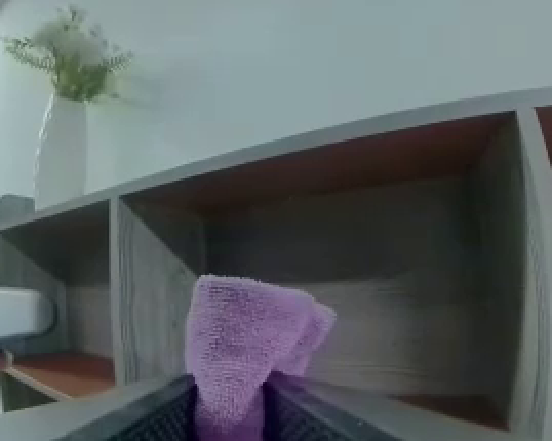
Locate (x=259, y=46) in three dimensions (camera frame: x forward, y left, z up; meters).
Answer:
(0.385, 0.017, 0.235)

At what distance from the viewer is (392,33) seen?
323 millimetres

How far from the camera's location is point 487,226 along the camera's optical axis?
24.4cm

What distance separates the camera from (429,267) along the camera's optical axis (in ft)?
0.923

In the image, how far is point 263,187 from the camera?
27.7 centimetres

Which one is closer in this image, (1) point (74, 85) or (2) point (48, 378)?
(2) point (48, 378)

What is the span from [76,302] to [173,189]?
36.1cm

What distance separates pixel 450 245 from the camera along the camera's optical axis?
277mm

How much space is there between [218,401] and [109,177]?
1.505 feet

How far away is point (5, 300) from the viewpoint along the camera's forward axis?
0.119 m

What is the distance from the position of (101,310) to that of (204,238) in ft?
0.737

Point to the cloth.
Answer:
(234,349)

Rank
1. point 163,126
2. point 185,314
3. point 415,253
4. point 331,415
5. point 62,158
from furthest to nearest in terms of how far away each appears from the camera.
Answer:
point 163,126, point 62,158, point 185,314, point 415,253, point 331,415

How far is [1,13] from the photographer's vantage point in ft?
3.066

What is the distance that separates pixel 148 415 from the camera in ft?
0.238

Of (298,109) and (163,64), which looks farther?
(163,64)

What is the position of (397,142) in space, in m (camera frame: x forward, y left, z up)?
(0.193, -0.078, 0.049)

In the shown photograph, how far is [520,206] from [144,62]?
544 mm
